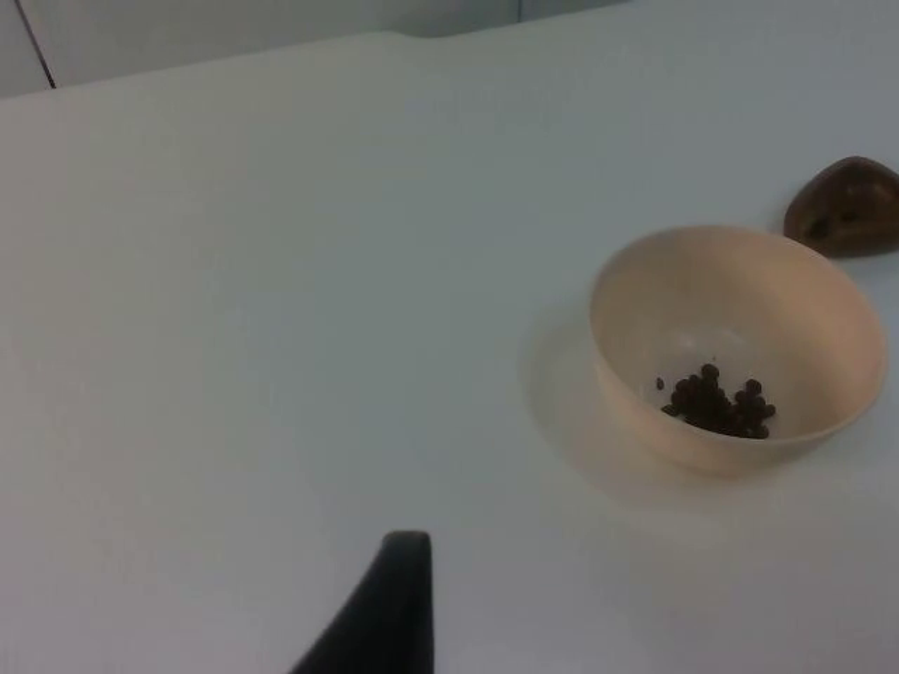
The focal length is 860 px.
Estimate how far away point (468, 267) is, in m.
0.546
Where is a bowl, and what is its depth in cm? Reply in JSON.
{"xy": [787, 304], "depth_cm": 47.3}
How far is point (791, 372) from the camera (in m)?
0.472
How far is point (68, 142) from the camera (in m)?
0.629
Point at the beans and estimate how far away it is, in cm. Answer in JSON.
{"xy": [717, 402], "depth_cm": 45.9}
